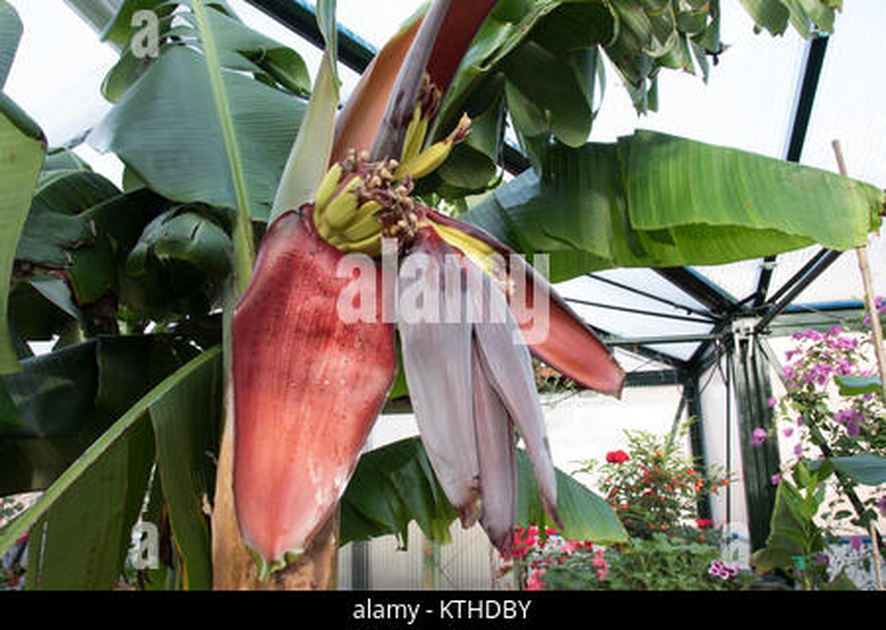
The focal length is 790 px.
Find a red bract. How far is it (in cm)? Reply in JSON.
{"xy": [300, 390], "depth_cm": 61.5}
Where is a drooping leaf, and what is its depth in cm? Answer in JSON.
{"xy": [424, 499], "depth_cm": 117.4}
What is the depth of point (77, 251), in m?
0.94
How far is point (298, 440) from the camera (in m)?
0.59
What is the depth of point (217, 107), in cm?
103.2
